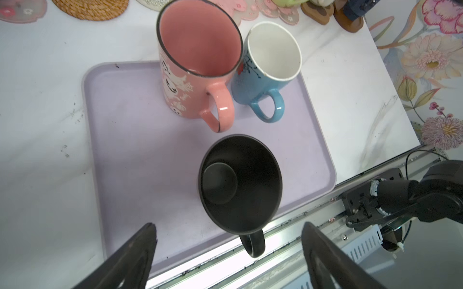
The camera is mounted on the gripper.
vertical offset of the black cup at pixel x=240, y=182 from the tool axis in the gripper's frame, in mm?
Shift 76mm down.
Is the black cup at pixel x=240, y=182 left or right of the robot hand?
Right, that's it.
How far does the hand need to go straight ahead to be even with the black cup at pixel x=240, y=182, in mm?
About 132mm along the axis.
